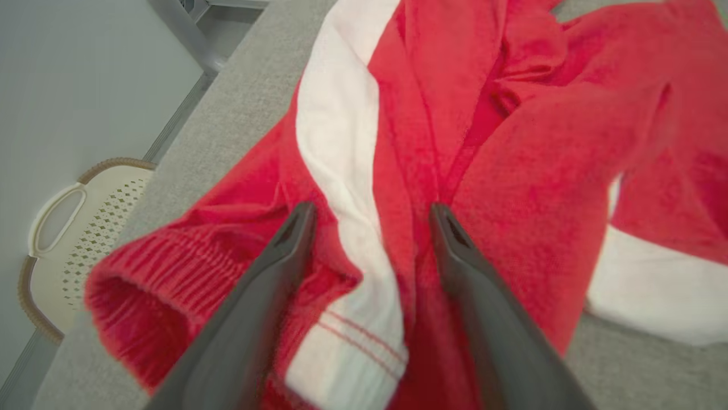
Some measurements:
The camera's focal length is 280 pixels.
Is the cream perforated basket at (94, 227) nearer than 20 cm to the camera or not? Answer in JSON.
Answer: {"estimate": false}
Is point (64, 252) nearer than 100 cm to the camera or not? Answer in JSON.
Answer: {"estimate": true}
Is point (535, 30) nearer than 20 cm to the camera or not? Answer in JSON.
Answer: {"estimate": true}
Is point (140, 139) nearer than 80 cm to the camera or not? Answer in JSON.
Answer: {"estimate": true}
